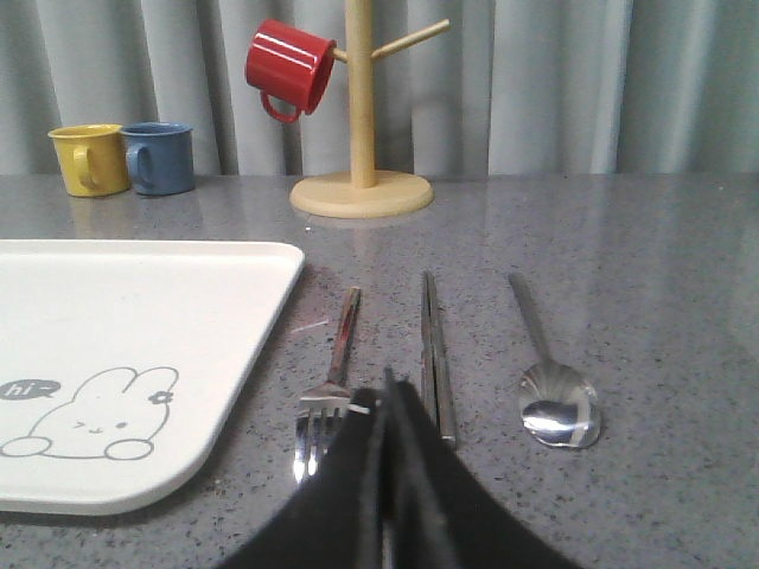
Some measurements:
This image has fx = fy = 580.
In gripper-forward terms, how far away is the utensil at (323,406) from the tips? Roughly is fine.
Roughly 14 centimeters
how far from the tray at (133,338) are the gripper tips right now
Roughly is fine.
Roughly 27 centimeters
remaining gripper advance to the spoon? Roughly is fine.
Roughly 14 centimeters
